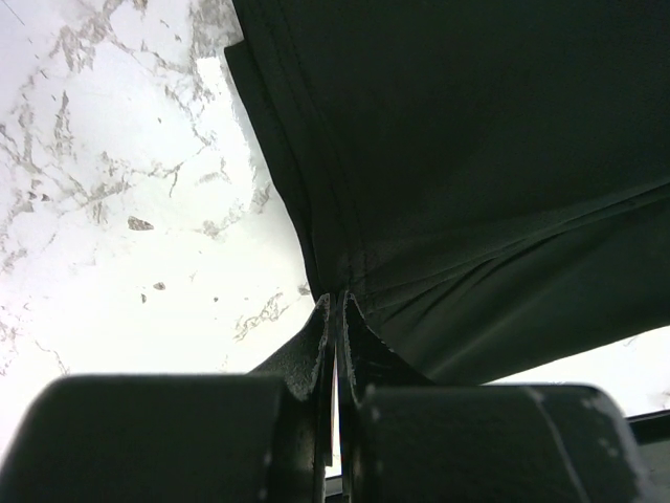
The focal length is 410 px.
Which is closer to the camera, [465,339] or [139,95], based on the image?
[139,95]

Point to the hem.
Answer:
[337, 288]

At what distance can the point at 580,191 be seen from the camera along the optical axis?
189 millimetres

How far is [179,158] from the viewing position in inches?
6.71

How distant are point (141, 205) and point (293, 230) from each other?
0.067 m

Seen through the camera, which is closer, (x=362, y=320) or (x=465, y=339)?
(x=362, y=320)

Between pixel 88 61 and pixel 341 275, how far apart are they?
134 mm

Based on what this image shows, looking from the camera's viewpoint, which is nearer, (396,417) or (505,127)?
(396,417)

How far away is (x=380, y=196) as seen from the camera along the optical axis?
0.186 meters

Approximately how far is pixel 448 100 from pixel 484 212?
0.055m

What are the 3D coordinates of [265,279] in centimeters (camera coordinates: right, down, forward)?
(-3.7, 1.3, 20.4)

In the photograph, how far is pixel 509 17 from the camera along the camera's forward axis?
0.506 ft

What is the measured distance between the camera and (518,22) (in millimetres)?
155

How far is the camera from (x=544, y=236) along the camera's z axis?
0.672ft

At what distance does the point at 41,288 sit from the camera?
0.195m

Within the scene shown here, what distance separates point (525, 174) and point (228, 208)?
0.135 metres

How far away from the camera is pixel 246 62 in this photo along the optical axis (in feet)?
0.506

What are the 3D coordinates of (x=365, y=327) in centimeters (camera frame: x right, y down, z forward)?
(0.7, 2.0, 11.1)
